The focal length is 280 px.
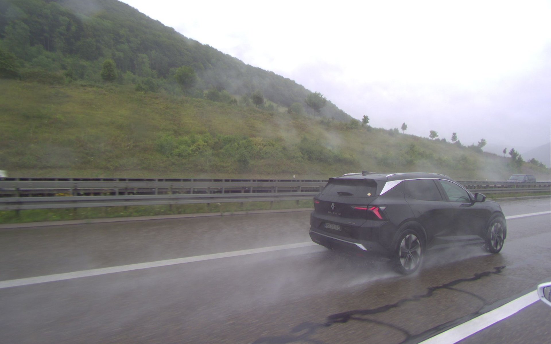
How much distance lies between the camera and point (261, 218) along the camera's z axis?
11.2 ft

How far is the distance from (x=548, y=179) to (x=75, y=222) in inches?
1773

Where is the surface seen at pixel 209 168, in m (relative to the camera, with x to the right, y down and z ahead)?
(-8.04, -0.65, 33.41)

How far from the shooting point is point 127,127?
37488 mm

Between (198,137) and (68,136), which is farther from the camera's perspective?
(198,137)

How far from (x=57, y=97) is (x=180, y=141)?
2087cm

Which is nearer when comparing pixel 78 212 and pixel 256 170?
pixel 78 212

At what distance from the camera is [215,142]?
126 feet

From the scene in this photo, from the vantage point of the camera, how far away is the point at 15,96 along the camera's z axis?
122ft

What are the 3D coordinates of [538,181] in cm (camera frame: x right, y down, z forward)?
(2453, 63, 2655)

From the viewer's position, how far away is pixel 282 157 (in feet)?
135

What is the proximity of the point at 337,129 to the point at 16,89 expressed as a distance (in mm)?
59659

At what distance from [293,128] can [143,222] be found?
51661mm

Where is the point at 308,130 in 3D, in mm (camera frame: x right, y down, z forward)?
(6815, -9075, 61283)

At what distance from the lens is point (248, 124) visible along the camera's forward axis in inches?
2111

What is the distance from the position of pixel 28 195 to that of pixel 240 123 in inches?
1800

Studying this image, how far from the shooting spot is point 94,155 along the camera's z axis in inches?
1116

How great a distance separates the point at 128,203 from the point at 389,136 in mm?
79571

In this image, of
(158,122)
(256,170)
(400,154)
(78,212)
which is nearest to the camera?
(78,212)

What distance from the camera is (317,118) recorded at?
73091mm

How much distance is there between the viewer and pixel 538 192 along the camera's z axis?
25950 millimetres

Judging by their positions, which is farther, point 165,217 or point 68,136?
point 68,136

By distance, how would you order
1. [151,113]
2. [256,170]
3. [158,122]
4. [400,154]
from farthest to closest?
1. [400,154]
2. [151,113]
3. [158,122]
4. [256,170]
